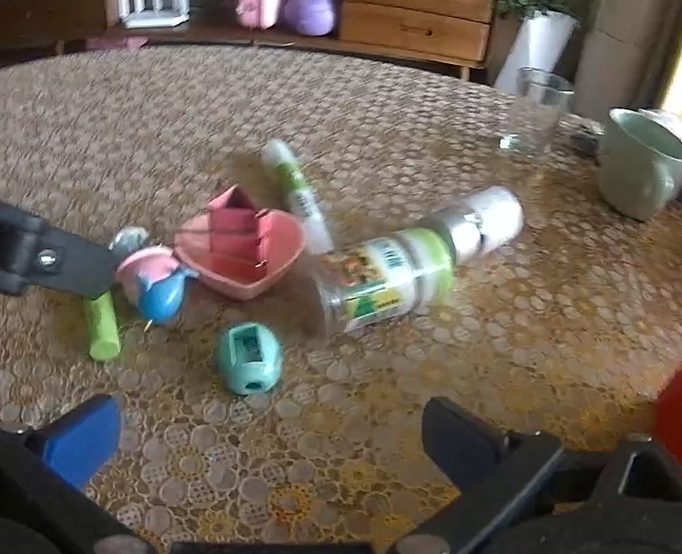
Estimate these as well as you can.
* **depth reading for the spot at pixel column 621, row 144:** 38.3 cm
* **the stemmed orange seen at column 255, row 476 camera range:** stemmed orange not found
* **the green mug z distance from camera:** 37.6 cm
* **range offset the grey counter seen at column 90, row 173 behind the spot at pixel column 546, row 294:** no grey counter in this image
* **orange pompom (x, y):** can't see any orange pompom
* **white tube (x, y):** column 294, row 188
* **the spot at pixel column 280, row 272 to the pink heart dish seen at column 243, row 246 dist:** 2.5 cm
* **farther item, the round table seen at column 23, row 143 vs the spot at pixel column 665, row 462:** the round table seen at column 23, row 143
